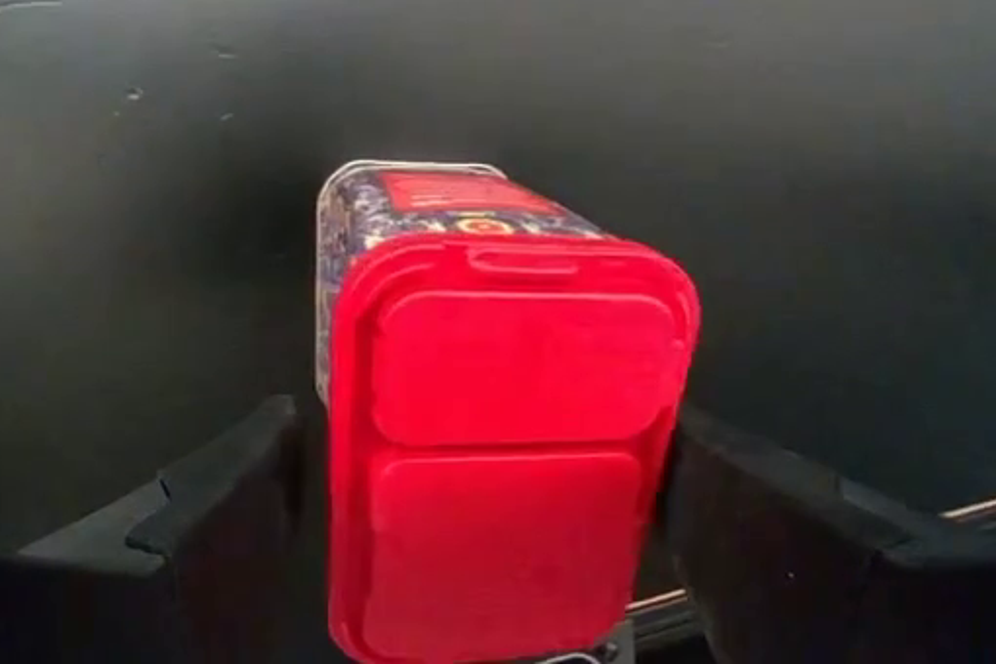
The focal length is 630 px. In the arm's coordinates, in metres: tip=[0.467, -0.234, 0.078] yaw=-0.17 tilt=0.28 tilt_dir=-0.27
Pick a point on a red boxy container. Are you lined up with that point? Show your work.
Red boxy container: at (508, 321)
Where the gripper would land: (470, 429)
Gap right in the image ≈ -0.004 m
Gap up in the image ≈ 0.029 m
Image right, in the arm's axes = (cos(yaw), sin(yaw)) = (cos(-0.17), sin(-0.17)) = (0.986, -0.169)
Image up, in the arm's axes = (-sin(yaw), cos(yaw)) = (0.169, 0.986)
Move = gap right * image right + gap up * image up = -0.004 * (0.986, -0.169) + 0.029 * (0.169, 0.986) = (0.001, 0.029) m
Goal = tip + move = (0.467, -0.234) + (0.001, 0.029) = (0.468, -0.205) m
Length of the move = sqrt(0.001^2 + 0.029^2) = 0.029 m
Lined up (within 0.02 m)? 0.029 >= 0.02, so no
